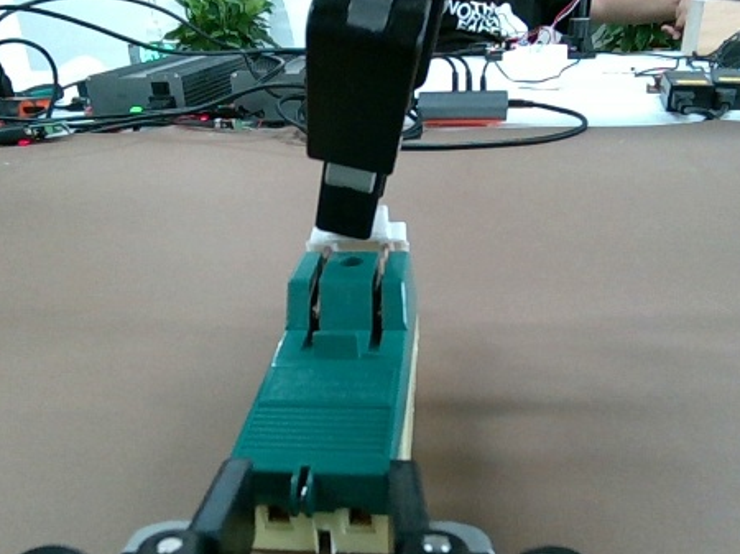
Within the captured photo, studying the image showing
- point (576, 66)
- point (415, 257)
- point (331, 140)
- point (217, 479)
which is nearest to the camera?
point (217, 479)

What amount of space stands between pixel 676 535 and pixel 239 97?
594mm

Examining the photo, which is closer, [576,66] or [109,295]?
[109,295]

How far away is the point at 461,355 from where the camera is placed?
26.0 cm

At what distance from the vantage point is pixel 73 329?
11.56 inches

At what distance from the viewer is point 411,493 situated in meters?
0.141

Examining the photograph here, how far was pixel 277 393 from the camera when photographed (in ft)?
0.615

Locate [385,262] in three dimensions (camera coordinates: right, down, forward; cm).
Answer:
(0.6, -0.5, 23.4)

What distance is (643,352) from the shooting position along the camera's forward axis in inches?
10.05

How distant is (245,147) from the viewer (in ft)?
1.979

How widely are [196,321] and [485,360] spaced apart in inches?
5.30

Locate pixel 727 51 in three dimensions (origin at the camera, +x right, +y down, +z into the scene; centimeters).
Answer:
(54.8, -34.5, 97.5)

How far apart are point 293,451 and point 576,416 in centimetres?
10.7

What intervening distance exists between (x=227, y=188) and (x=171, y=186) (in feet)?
0.156

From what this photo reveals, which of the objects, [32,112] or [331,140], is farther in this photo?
[32,112]

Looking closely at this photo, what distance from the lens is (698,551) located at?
167 millimetres

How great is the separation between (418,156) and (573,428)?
0.366 metres

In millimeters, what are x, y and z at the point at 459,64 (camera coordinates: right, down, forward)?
(98, -232, 700)

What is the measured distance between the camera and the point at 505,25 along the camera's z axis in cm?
165.0

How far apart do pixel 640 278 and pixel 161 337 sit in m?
0.231

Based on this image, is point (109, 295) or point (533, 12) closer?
point (109, 295)

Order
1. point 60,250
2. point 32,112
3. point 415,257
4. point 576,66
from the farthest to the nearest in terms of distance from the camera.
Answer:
point 576,66, point 32,112, point 60,250, point 415,257

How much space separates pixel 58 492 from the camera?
19.7cm
